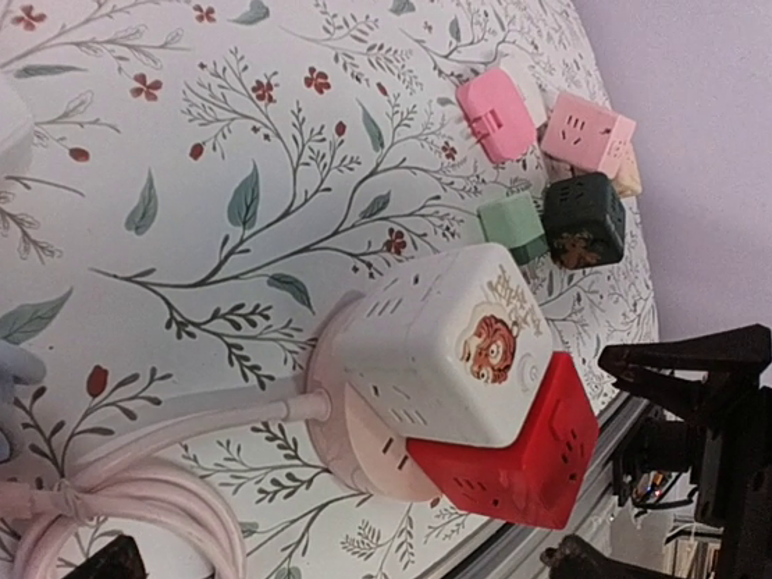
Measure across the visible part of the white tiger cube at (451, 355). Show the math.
True size ≈ 7.4 cm
Endpoints: (366, 398), (540, 311)
Apparent size = sqrt((540 - 366)^2 + (398 - 311)^2) = 195 px
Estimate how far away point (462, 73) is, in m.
0.31
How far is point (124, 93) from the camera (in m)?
0.16
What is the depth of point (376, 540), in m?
0.23
